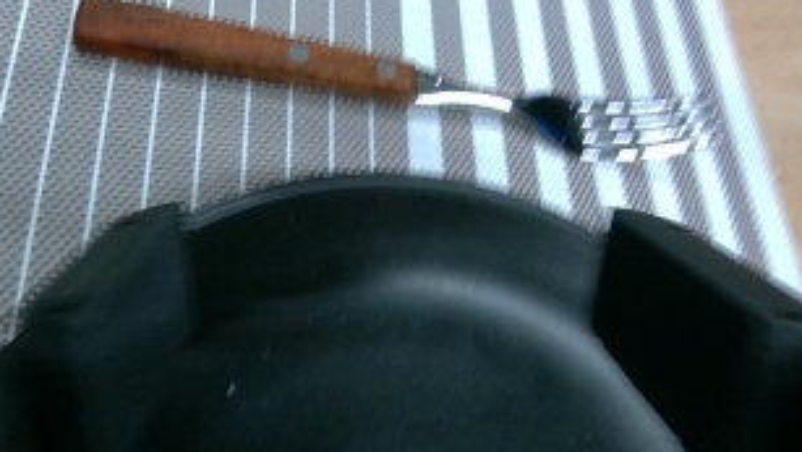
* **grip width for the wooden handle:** 0.013 metres
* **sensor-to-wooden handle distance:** 0.156 metres
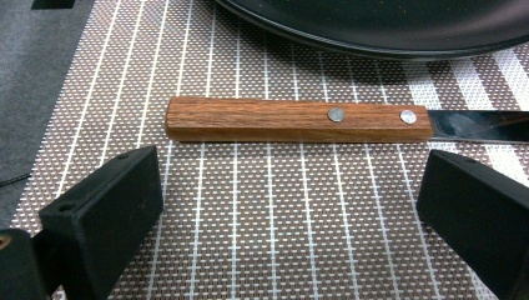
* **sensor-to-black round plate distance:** 0.121 metres
